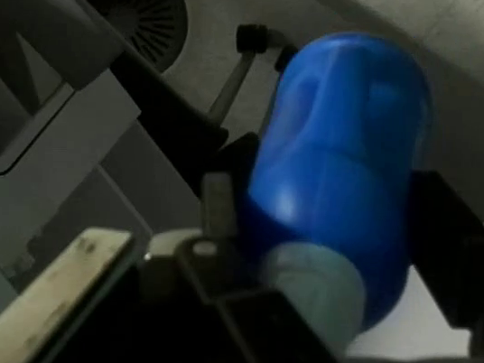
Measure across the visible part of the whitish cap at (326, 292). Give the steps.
Real size ≈ 2.3 cm
Opposite edges: (280, 246), (361, 327)
Apparent size = sqrt((361 - 280)^2 + (327 - 246)^2) = 115 px
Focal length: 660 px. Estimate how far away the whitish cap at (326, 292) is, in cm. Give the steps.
Distance = focal length * real size / apparent size = 660 * 2.3 / 115 = 13.2 cm
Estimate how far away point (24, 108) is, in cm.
49.9
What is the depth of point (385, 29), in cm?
110.4
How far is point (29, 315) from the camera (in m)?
0.106
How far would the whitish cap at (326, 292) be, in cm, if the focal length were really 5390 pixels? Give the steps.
Distance = focal length * real size / apparent size = 5390 * 2.3 / 115 = 107.8 cm
